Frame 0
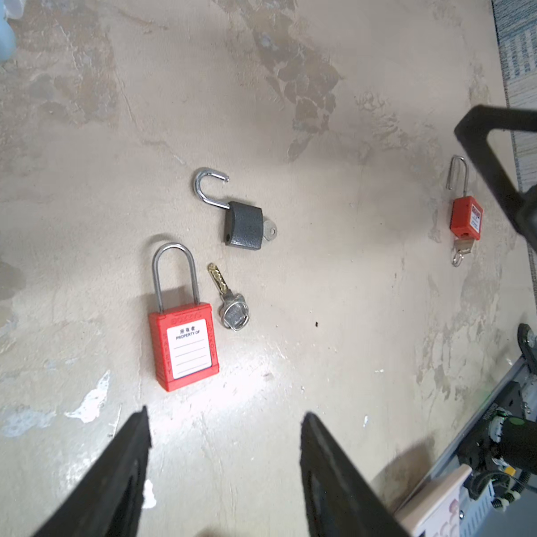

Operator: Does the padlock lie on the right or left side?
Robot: Left.
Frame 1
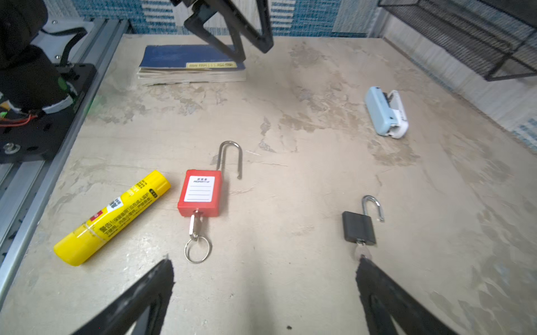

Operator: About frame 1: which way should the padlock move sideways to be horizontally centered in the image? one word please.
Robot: Left.
